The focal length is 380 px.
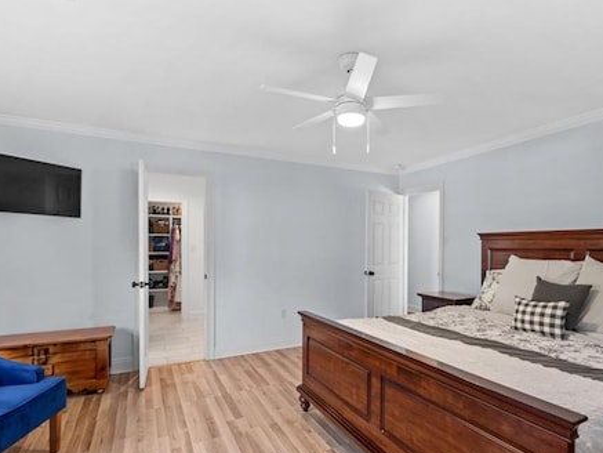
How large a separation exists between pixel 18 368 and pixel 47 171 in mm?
1959

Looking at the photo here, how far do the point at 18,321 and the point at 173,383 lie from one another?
5.05 ft

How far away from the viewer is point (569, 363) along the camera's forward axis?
1.87m

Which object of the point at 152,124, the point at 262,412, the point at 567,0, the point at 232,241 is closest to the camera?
the point at 567,0

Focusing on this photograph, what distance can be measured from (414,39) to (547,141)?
2296mm

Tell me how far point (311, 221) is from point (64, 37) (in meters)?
3.30

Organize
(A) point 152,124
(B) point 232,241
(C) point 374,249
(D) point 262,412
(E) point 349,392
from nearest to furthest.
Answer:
(E) point 349,392
(D) point 262,412
(A) point 152,124
(B) point 232,241
(C) point 374,249

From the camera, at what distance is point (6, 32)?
239cm

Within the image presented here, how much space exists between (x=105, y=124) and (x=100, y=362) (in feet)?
7.38

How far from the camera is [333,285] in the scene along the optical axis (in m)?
5.28

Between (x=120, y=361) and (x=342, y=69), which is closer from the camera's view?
(x=342, y=69)

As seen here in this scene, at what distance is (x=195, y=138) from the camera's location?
446 centimetres

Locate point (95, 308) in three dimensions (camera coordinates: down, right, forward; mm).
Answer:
(841, -2049, 4180)

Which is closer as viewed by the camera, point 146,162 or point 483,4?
point 483,4

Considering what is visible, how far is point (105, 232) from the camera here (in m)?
4.25

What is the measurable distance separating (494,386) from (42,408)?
2.52m

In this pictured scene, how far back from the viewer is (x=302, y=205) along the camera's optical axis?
5.12 meters

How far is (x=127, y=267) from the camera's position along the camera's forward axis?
432 centimetres

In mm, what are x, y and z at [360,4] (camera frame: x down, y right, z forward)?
(-1057, 294, 1842)

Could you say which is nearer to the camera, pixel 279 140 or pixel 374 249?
pixel 279 140

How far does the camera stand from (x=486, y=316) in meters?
3.13

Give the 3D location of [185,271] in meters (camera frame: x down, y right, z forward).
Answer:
(0.84, -2.10, 7.46)

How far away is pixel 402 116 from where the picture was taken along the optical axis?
3457 millimetres
